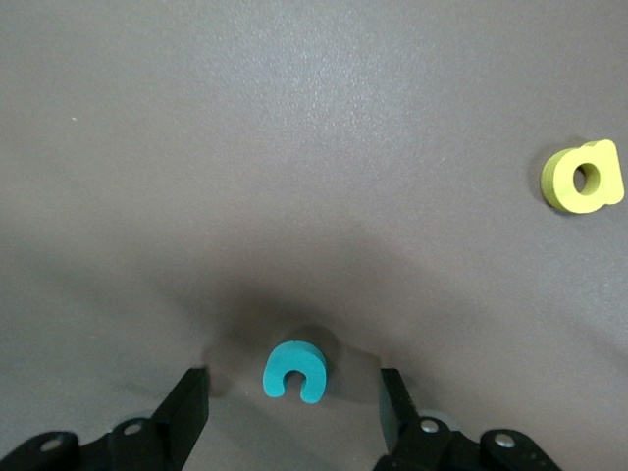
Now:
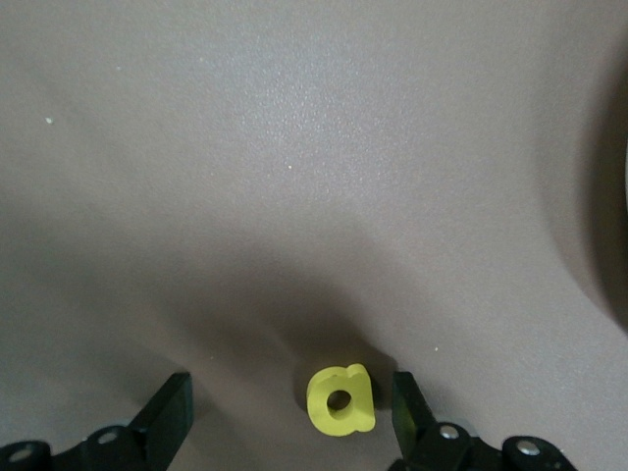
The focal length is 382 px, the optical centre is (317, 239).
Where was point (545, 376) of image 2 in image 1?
out of view
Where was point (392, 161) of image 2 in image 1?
out of view
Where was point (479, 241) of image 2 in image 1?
out of view
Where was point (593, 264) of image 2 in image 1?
out of view
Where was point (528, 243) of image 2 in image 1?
out of view
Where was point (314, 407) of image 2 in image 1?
[561, 185]
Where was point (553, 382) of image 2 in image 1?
out of view
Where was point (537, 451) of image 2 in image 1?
on the gripper
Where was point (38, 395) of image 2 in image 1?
[277, 227]
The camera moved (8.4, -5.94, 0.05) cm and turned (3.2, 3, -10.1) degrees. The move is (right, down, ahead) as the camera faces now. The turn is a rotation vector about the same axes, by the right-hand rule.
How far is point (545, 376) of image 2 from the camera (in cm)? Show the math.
Same point in image 1: out of view, so can't triangulate
Depth ≈ 15.2 cm
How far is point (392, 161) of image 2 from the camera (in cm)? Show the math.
Same point in image 1: out of view, so can't triangulate
Depth ≈ 14.1 cm
